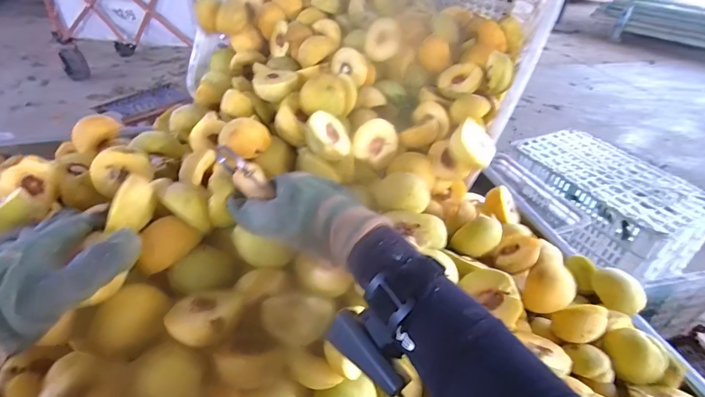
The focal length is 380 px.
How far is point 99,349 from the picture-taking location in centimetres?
28.7

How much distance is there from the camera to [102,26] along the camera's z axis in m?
2.03

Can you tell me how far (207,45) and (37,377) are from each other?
534 mm

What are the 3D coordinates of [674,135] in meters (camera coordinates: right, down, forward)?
(1.567, -0.306, 1.833)

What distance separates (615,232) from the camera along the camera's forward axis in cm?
97.3

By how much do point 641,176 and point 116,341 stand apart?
1.31 meters

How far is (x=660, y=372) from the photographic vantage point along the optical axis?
42.3 centimetres

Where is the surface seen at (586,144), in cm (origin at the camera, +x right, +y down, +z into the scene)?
(76.5, -17.8, 123.1)

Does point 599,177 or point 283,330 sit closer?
point 283,330

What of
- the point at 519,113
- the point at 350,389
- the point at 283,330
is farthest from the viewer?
the point at 519,113

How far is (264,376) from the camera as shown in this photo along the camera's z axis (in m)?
0.31

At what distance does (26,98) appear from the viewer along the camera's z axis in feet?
6.25

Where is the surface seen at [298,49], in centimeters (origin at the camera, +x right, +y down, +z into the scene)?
(-8.3, -23.0, 58.0)

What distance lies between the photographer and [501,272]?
1.285ft

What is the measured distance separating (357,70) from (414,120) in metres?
0.11

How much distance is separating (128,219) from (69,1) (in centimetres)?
220.6

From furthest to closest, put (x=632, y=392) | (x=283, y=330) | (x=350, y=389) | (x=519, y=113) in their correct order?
1. (x=519, y=113)
2. (x=632, y=392)
3. (x=350, y=389)
4. (x=283, y=330)

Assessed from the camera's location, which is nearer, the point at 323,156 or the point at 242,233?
the point at 242,233

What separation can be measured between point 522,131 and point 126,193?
1.85m

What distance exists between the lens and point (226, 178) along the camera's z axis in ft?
1.15

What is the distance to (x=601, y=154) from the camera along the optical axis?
3.874 feet

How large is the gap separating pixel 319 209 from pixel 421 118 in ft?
0.96

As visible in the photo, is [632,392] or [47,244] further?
[632,392]
